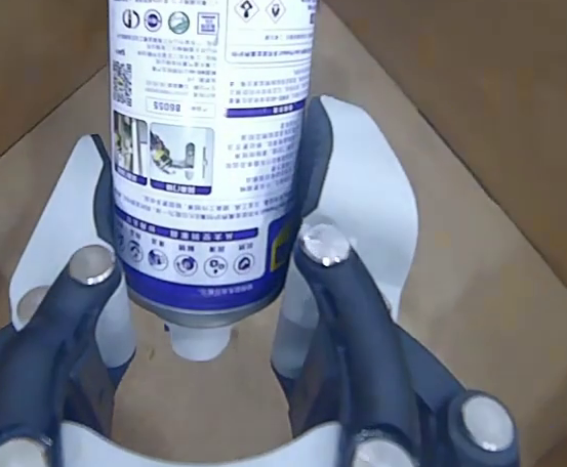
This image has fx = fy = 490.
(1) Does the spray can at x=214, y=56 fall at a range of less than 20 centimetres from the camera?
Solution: Yep.
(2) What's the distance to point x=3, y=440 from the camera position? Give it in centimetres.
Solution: 6.7 centimetres.
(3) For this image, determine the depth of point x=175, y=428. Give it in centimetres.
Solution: 25.3 centimetres.
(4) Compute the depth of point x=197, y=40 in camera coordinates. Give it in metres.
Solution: 0.084 metres.
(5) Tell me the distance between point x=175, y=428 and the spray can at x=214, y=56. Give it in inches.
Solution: 8.3 inches.
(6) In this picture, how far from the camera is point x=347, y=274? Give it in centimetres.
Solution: 8.7 centimetres.
